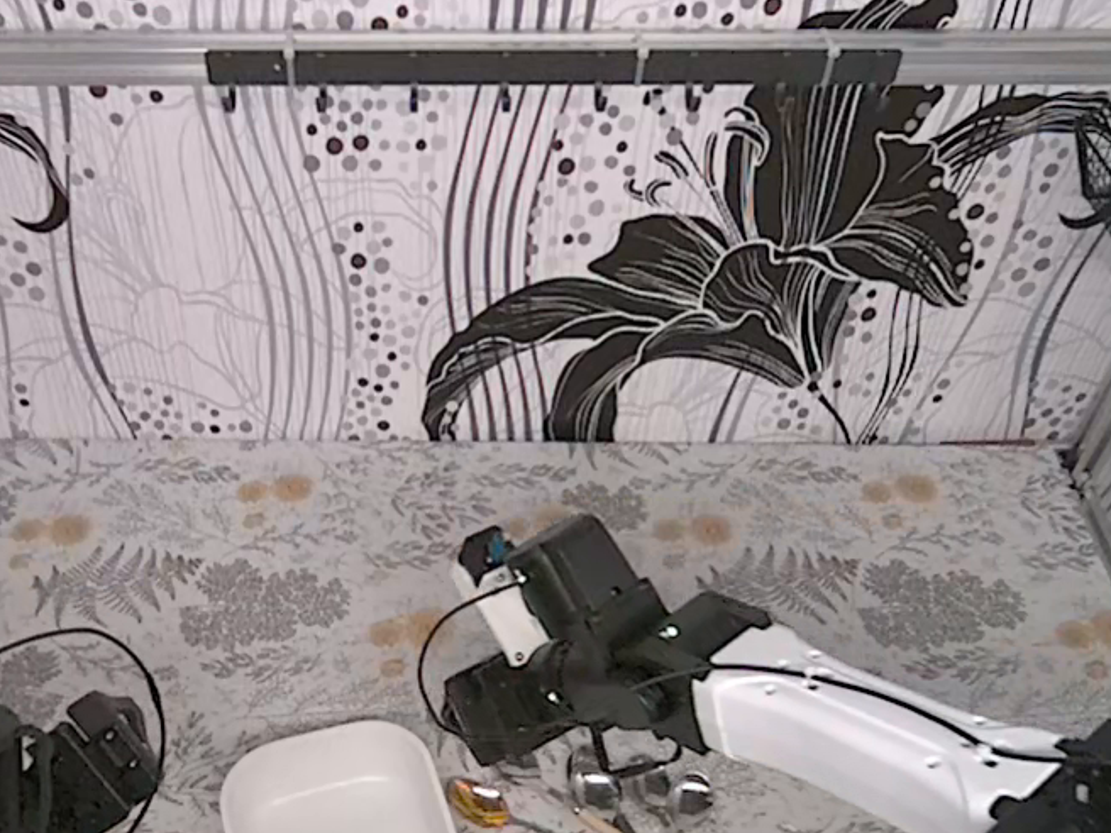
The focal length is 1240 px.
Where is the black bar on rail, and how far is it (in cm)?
(226, 68), 92.5 cm
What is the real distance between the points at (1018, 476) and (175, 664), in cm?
83.7
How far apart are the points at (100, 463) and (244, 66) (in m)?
0.455
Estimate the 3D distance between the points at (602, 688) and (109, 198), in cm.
64.5
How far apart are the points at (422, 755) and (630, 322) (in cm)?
47.2
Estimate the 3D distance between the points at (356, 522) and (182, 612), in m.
0.187
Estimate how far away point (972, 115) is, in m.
1.009
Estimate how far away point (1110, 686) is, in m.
1.064
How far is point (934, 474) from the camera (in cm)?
122.3
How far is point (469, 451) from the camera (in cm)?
125.5
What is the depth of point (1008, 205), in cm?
107.1
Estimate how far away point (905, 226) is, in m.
1.084
